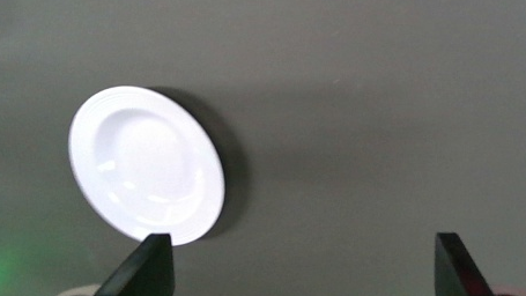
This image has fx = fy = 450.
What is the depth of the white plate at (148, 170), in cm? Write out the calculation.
Real size ~ 21.6 cm
Edge pixels: (84, 104), (208, 228)
Apparent size = sqrt((208 - 84)**2 + (228 - 104)**2) = 175 px
Depth = focal length * real size / apparent size = 450 * 21.6 / 175 = 55.5 cm
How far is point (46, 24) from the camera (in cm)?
57.0
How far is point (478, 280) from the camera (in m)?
0.12
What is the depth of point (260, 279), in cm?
60.1
